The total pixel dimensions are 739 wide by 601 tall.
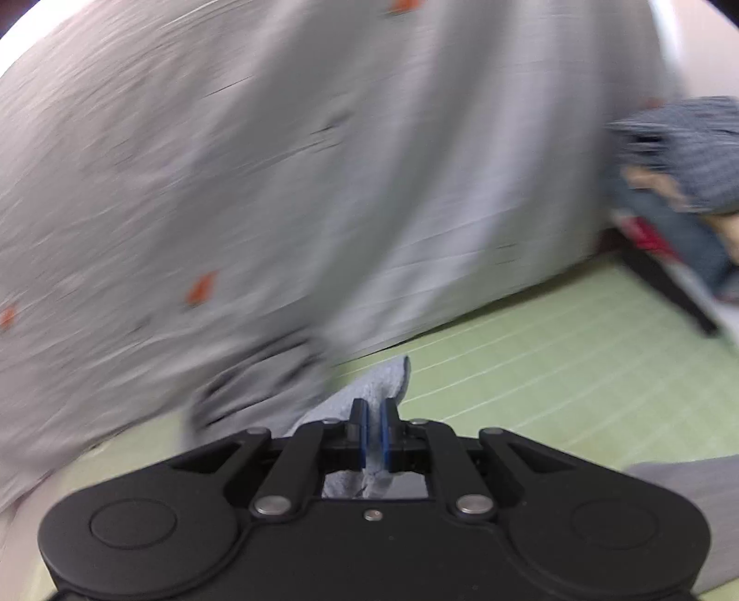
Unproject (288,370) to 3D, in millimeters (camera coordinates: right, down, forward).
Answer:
(-127, 70, 483)

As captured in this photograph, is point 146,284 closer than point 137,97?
No

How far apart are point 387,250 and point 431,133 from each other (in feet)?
0.571

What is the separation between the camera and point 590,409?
11.22 inches

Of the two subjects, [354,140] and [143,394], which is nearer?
[354,140]

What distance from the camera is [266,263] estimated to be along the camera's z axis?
459mm

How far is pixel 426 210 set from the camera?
1.469 ft

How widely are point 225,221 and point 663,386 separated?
566 mm

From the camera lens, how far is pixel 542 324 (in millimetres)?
421

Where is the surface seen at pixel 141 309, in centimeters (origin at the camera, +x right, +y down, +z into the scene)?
(-37.2, -1.9, 45.2)

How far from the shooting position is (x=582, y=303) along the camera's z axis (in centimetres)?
42.8

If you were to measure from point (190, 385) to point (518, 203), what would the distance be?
57.4cm

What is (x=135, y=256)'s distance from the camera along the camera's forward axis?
41.4 cm

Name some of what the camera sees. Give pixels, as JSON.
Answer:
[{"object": "person", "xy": [684, 185]}, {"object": "grey hoodie", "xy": [370, 384]}]

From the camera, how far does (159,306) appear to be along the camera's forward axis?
0.458 m

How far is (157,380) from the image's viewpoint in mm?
499

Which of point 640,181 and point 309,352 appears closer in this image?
point 640,181

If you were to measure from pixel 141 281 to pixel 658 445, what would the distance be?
0.671 metres
